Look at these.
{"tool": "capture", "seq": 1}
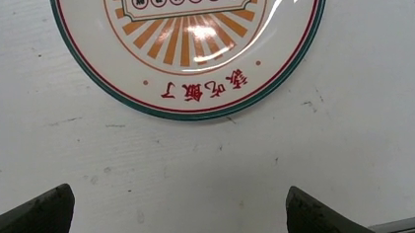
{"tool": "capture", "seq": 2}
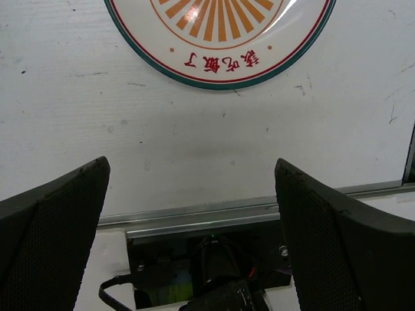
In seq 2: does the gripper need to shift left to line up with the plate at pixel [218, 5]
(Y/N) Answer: N.
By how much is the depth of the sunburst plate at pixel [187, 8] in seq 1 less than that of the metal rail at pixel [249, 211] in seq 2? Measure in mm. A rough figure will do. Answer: 61 millimetres.
